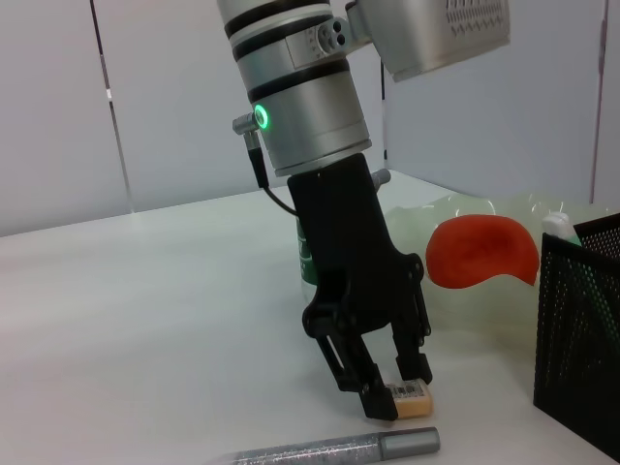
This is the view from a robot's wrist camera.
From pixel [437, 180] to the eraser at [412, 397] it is 53.7cm.
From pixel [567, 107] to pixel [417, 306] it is 37.4cm.
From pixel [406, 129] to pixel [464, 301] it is 52.2cm.
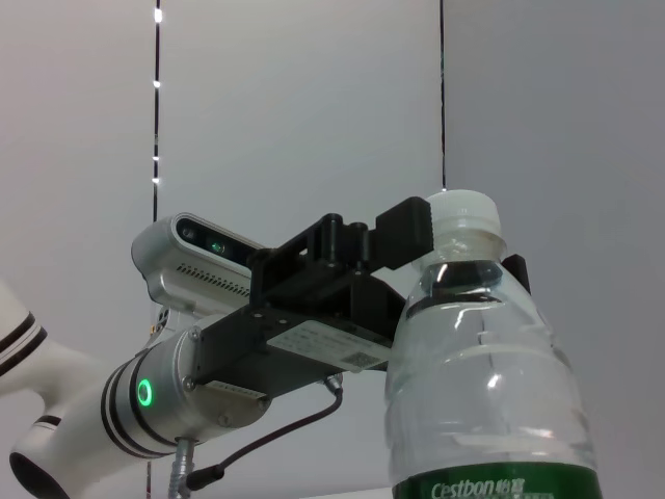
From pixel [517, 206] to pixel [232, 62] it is 41.1cm.
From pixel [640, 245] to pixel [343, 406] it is 43.4cm.
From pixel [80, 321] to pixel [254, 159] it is 29.3cm.
